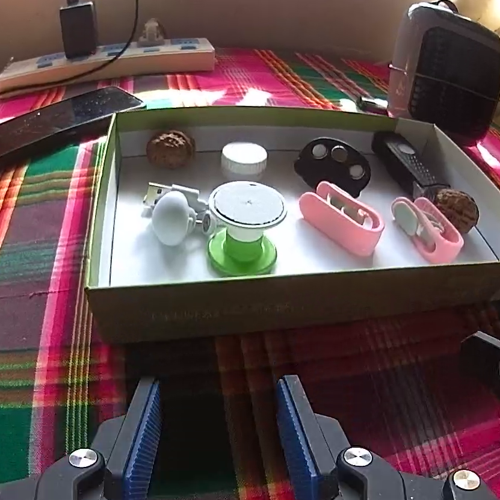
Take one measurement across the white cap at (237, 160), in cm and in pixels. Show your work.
True size ≈ 2.6 cm
Edge pixels: (221, 160), (266, 160)
Size in pixels = 266 - 221 = 45 px
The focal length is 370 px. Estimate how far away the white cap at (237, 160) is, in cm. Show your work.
Depth = focal length * true size / size in pixels = 370 * 2.6 / 45 = 21.4 cm
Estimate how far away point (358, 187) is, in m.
0.206
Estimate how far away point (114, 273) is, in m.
0.168
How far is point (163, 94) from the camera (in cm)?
31.4
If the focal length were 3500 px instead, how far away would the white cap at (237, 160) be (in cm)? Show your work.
Depth = focal length * true size / size in pixels = 3500 * 2.6 / 45 = 202.2 cm
